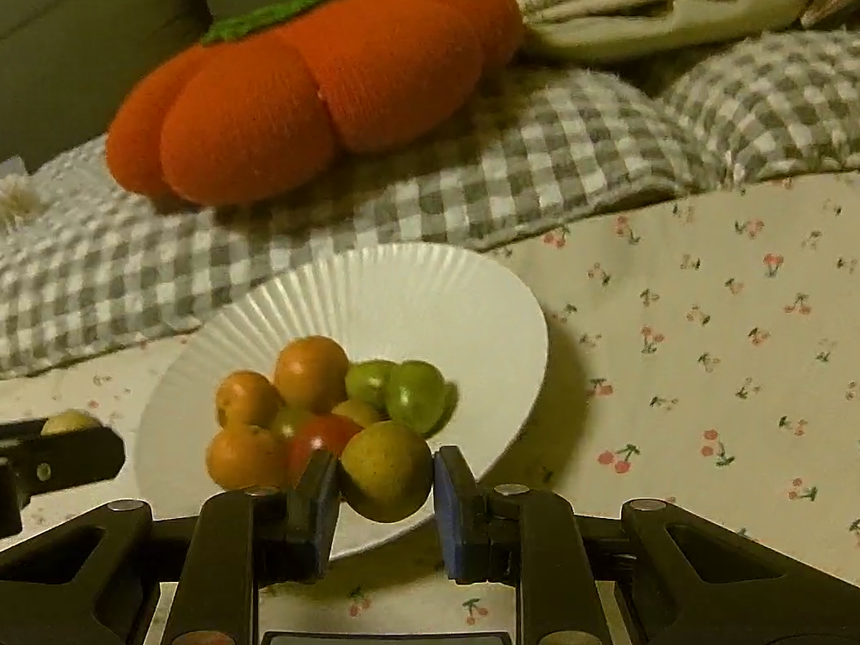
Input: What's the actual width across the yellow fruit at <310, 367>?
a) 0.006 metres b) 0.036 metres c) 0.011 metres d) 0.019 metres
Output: b
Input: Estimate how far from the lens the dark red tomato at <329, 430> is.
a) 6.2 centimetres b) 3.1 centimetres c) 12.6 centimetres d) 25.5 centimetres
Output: d
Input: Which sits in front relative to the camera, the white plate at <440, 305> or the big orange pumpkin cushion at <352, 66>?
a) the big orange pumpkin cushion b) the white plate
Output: b
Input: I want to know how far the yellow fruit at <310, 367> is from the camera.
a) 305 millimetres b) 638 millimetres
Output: a
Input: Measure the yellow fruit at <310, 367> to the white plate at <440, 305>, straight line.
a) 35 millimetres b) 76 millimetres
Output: b
